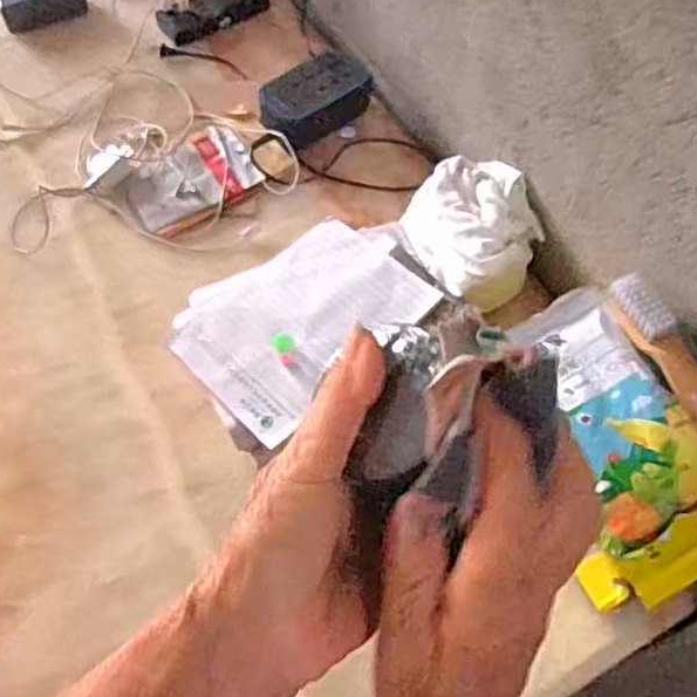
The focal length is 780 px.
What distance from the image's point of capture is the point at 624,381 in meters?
0.71

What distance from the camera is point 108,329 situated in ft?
3.01

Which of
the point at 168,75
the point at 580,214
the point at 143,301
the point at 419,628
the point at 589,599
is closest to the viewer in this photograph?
the point at 419,628

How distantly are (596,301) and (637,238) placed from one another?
0.08 metres

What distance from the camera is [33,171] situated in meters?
1.04

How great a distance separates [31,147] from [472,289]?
647mm

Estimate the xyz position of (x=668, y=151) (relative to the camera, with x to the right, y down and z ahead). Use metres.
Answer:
(0.279, -0.172, 0.676)

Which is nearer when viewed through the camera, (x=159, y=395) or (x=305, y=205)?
(x=159, y=395)

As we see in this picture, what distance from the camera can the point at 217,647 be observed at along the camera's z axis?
25.9cm

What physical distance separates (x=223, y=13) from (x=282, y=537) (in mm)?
1090

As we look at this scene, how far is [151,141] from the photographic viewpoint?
3.462 ft

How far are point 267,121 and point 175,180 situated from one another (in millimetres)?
149

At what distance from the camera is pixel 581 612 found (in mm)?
740

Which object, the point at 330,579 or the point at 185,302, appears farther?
the point at 185,302

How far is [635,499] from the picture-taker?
25.45 inches

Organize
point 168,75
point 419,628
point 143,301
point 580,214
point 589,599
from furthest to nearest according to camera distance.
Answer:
point 168,75 → point 143,301 → point 580,214 → point 589,599 → point 419,628

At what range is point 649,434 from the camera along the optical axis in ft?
2.21

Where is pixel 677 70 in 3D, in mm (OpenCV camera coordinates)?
(267, -226, 627)

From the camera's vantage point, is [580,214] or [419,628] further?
[580,214]

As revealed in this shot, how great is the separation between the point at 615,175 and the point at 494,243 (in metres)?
0.17

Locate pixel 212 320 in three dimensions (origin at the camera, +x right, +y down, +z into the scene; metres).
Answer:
(-0.156, -0.032, 0.886)

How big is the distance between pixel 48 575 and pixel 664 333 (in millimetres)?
648

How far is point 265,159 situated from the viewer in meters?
1.03
